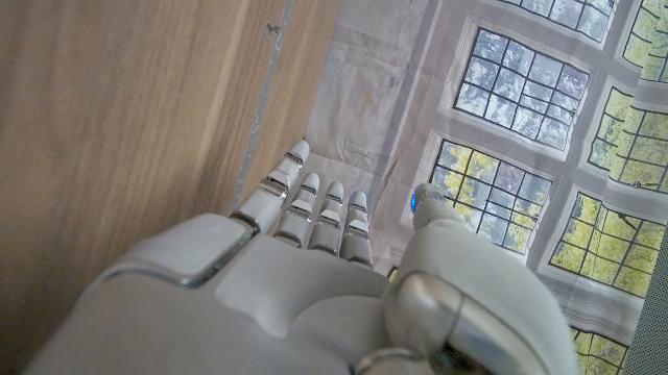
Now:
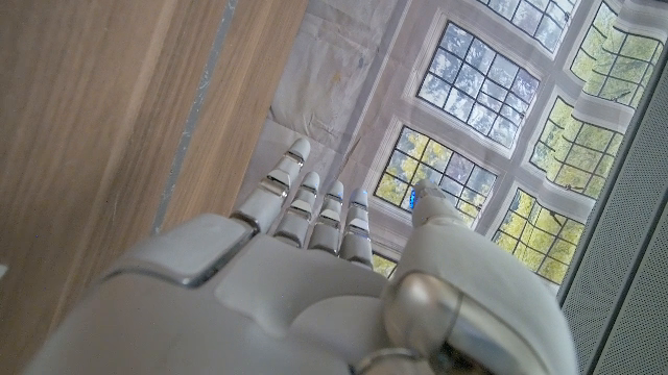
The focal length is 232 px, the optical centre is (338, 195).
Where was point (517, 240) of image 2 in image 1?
[584, 250]
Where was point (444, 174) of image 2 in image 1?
[492, 186]
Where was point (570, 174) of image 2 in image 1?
[638, 170]
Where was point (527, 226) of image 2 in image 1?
[595, 233]
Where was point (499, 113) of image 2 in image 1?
[546, 114]
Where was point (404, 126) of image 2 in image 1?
[444, 140]
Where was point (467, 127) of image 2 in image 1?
[511, 133]
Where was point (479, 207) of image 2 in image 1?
[535, 218]
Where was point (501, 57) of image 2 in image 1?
[541, 56]
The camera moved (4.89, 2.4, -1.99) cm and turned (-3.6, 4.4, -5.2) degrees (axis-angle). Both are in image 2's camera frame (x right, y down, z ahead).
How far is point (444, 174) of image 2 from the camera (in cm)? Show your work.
Same point in image 1: (492, 186)
Lens distortion: small
Corrected for the turn = (492, 186) rotated by (3.6, -4.4, 5.2) degrees = (469, 185)
Shift in x = 469 - 444 = 25 px
Pixels from centre = 469 - 338 = 131 px
Depth = (focal length * move right - pixels from centre * move ahead) / shift = (232 * 4.89 - 131 * (-1.99)) / 25 = (1134.48 - (-260.69)) / 25 = 1395.17 / 25 = 55.8 cm
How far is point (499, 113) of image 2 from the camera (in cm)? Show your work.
Same point in image 1: (546, 114)
Lens distortion: small
Corrected for the turn = (546, 114) rotated by (3.6, -4.4, 5.2) degrees = (526, 121)
Shift in x = 526 - 499 = 27 px
Pixels from centre = 526 - 338 = 188 px
Depth = (focal length * move right - pixels from centre * move ahead) / shift = (232 * 4.89 - 188 * (-1.99)) / 27 = (1134.48 - (-374.12)) / 27 = 1508.6 / 27 = 55.9 cm
